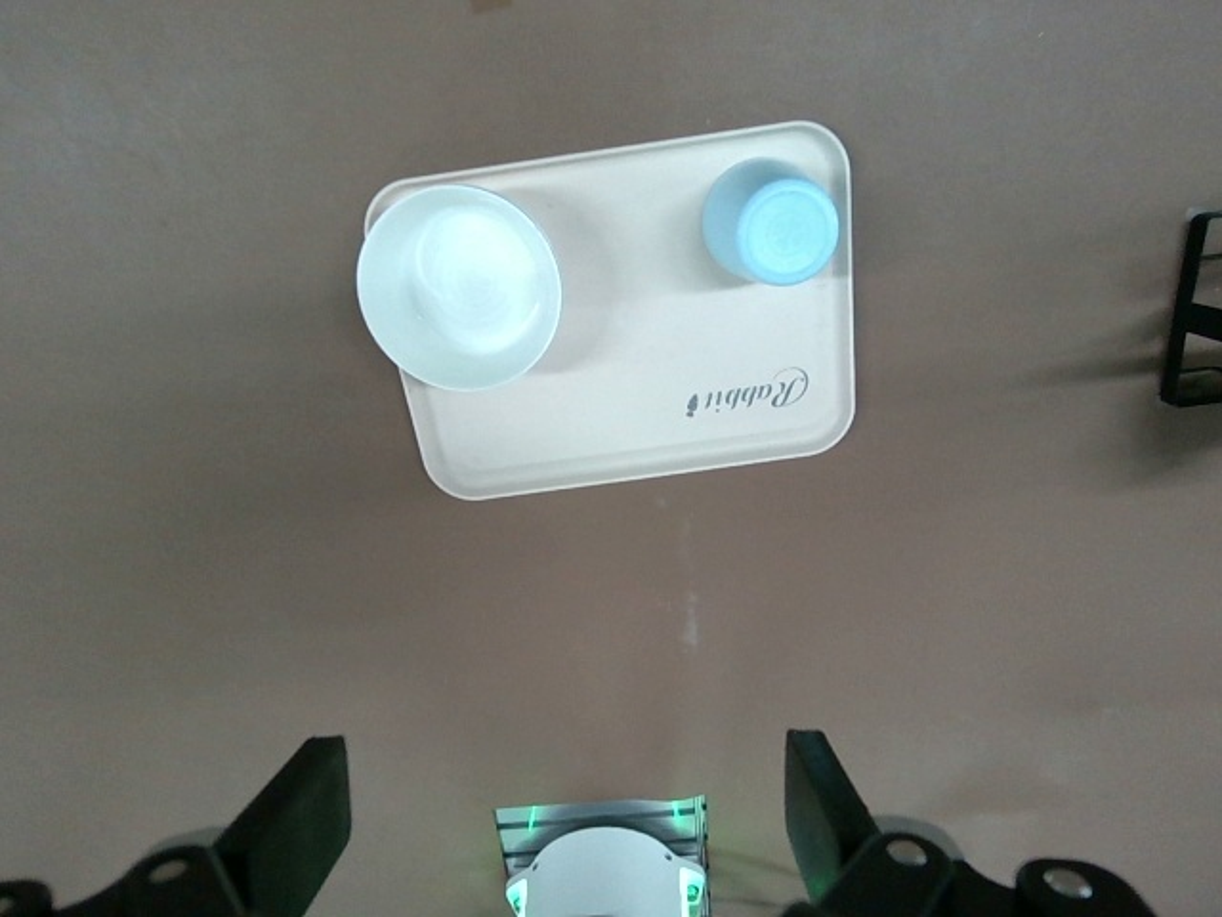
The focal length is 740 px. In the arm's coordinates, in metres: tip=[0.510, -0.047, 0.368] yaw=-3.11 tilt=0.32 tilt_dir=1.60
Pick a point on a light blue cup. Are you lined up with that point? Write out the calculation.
Light blue cup: pixel (770, 220)
Where the gripper would land: (600, 340)
Error right in the picture ≈ 0.095 m
Error up in the picture ≈ 0.084 m
Picture right, in the arm's axes = (cos(yaw), sin(yaw)) = (cos(-3.11), sin(-3.11)) = (-1.000, -0.032)
Picture up, in the arm's axes = (-sin(yaw), cos(yaw)) = (0.032, -1.000)
Move = error right × picture right + error up × picture up = 0.095 × (-1.000, -0.032) + 0.084 × (0.032, -1.000) = (-0.092, -0.087) m
Target = tip + move = (0.510, -0.047) + (-0.092, -0.087) = (0.418, -0.134) m
Distance to move = √((-0.092)² + (-0.087)²) = 0.127 m
Lined up (within 0.02 m)? 0.127 ≥ 0.02, so no
